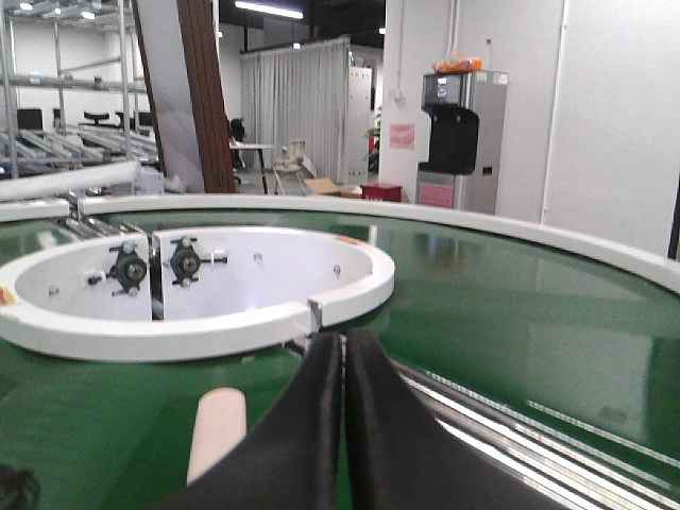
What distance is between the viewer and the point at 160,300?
1.10m

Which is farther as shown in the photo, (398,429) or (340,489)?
(340,489)

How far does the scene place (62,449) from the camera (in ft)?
1.46

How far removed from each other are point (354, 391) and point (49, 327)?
24.03 inches

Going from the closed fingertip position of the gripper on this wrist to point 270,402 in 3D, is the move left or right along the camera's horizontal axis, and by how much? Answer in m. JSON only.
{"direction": "left", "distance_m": 0.070}

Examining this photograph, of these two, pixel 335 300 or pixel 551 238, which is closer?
pixel 335 300

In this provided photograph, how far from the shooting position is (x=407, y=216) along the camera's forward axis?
1.57 metres

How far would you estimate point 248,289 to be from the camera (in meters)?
1.15

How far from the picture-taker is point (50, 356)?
23.93 inches

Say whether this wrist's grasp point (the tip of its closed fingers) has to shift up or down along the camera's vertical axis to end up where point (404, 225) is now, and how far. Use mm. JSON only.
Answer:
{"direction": "up", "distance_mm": 63}

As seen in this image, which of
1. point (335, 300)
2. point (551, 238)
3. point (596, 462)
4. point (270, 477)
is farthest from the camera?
point (551, 238)

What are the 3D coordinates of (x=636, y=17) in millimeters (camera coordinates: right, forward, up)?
(1694, 3015, 1259)

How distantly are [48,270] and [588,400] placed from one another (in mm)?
818

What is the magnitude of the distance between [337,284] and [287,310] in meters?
0.41

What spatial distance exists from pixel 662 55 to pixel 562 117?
0.62 meters

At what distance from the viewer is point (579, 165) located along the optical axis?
132.22 inches

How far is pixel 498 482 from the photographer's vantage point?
64 millimetres

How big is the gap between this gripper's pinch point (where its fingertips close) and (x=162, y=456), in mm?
385

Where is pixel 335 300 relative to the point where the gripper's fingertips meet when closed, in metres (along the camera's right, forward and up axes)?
(-0.006, 0.591, -0.055)

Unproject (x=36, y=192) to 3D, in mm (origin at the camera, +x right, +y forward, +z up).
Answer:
(-1033, 1803, 153)

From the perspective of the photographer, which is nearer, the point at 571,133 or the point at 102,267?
the point at 102,267

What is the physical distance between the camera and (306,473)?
0.212ft

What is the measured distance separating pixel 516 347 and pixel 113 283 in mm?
738

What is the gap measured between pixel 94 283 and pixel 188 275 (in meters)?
0.19

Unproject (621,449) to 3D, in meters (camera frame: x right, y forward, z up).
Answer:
(0.249, 0.468, -0.188)

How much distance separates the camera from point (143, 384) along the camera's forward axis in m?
0.56

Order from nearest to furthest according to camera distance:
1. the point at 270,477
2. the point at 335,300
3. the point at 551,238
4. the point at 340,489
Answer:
the point at 270,477 < the point at 340,489 < the point at 335,300 < the point at 551,238
